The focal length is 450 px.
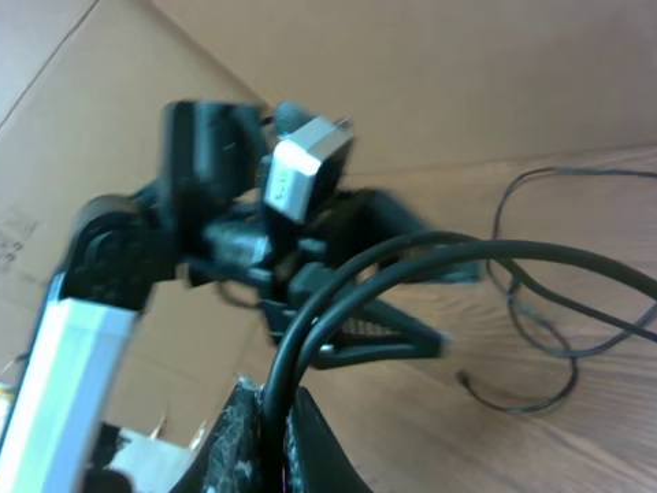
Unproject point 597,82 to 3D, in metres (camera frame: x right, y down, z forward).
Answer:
(0.317, -0.195, 0.557)

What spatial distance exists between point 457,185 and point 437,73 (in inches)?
9.19

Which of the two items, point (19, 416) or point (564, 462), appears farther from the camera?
point (564, 462)

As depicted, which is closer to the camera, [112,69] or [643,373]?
[643,373]

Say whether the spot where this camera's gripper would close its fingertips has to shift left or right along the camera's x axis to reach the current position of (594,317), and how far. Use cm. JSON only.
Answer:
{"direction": "right", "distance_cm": 30.8}

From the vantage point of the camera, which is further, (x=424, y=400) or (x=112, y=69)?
(x=112, y=69)

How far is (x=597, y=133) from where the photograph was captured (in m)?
0.630

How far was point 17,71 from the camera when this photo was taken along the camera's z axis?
763 millimetres

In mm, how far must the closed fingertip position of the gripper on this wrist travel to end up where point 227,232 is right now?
212

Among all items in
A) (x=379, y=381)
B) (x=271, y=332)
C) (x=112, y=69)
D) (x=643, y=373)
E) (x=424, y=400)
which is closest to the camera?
(x=271, y=332)

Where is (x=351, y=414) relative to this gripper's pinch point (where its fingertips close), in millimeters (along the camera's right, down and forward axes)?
(45, 238, 634)

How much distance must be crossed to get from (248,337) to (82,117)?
1.991 ft

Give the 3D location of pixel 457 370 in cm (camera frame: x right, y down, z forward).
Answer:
(17.7, 17.1, 63.5)

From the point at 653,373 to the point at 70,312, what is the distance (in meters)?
0.543

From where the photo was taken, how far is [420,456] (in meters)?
0.608

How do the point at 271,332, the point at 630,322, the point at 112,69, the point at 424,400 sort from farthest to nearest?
the point at 112,69
the point at 424,400
the point at 630,322
the point at 271,332

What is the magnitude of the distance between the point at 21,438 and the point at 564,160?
0.737m

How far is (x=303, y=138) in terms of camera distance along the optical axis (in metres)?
0.225

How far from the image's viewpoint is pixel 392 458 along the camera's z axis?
0.636m

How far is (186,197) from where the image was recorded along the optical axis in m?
0.295

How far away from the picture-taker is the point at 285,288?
0.255 m

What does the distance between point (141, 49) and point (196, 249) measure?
2.471 ft

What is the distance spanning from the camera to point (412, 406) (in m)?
0.657

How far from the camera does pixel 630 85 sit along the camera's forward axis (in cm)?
54.1

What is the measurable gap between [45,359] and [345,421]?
21.46 inches

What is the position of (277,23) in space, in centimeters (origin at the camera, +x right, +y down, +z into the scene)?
(-8.4, -36.2, 71.4)

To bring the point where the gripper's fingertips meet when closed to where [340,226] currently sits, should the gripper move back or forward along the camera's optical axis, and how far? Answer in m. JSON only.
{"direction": "forward", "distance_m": 0.177}
